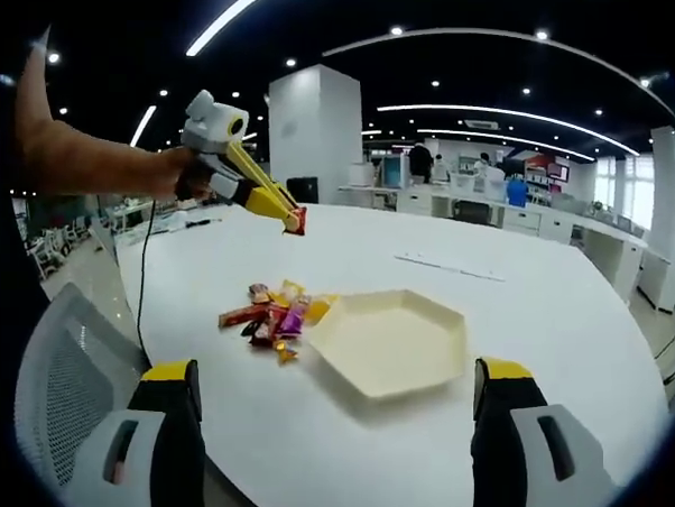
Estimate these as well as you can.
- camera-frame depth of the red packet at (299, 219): 27 centimeters
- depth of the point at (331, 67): 267 centimeters
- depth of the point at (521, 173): 387 centimeters
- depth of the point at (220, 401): 21 centimeters
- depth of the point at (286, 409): 21 centimeters
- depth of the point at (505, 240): 76 centimeters
